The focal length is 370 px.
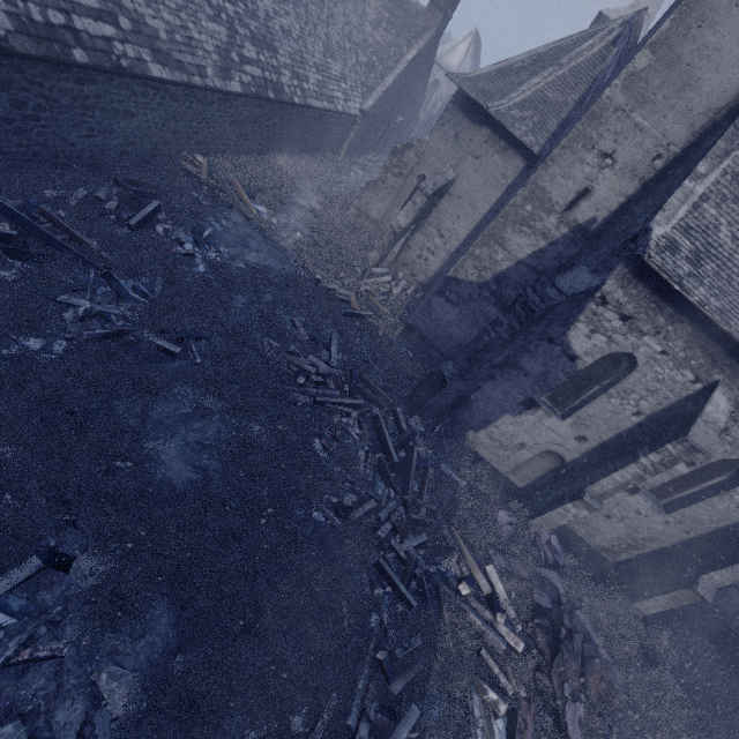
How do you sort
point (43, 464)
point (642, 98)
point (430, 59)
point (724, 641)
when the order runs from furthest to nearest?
point (430, 59) → point (724, 641) → point (642, 98) → point (43, 464)

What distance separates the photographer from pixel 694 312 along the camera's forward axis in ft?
27.9

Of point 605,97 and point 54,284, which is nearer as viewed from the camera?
point 54,284

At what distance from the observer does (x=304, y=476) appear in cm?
795

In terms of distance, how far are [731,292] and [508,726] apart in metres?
10.1

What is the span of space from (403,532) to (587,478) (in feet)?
19.2

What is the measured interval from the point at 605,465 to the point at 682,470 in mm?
2300

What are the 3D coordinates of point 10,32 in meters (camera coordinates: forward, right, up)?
(7.36, -7.14, 6.71)

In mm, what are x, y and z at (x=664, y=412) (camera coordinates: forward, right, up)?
(9727, 7766, -1140)

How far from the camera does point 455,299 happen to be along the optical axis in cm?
1264

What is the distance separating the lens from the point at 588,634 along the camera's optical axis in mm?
9469

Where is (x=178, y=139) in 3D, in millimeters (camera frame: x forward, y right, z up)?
(12625, -6529, 7871)

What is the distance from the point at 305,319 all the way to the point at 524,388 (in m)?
6.90

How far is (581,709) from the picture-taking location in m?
8.00

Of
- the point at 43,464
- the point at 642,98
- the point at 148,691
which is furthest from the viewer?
the point at 642,98

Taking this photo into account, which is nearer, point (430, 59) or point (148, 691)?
point (148, 691)

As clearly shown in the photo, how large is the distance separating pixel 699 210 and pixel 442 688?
11.2 meters

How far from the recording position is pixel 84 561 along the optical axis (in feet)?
17.6

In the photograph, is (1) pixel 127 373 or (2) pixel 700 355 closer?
(1) pixel 127 373

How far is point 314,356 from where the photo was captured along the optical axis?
35.1 feet

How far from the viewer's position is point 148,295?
884 centimetres

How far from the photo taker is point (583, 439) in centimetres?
1097

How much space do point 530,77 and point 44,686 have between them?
19199 millimetres
